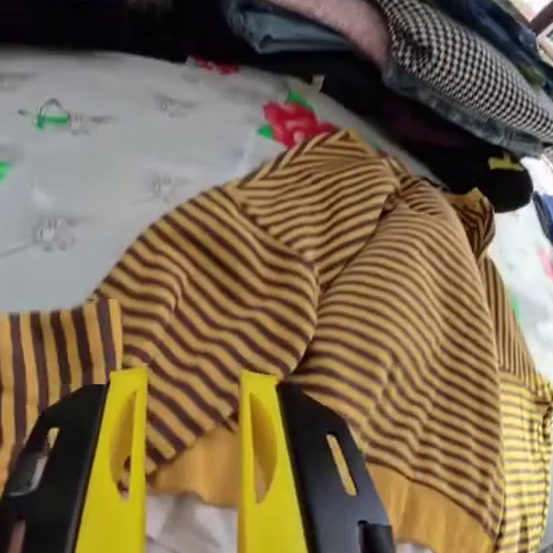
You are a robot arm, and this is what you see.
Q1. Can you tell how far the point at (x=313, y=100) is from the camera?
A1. Roughly 61.9 centimeters.

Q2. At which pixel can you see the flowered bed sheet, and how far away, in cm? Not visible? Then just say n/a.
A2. (x=89, y=124), 36.2 centimeters

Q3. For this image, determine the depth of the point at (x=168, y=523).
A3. Roughly 20.2 centimeters.

